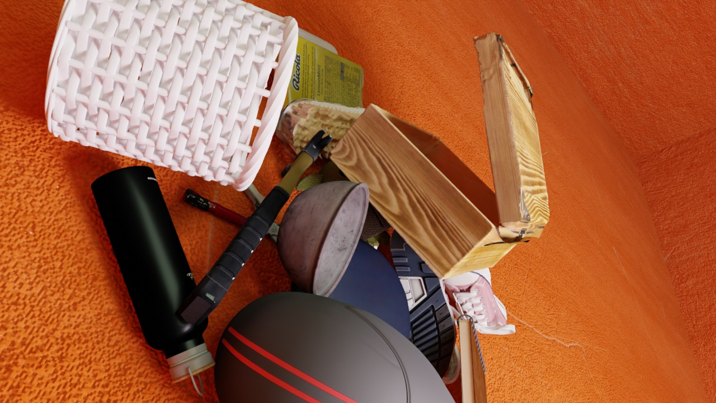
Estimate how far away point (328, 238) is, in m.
0.56
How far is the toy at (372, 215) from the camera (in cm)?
78.1
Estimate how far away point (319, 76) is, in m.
0.82
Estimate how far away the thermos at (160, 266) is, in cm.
51.0
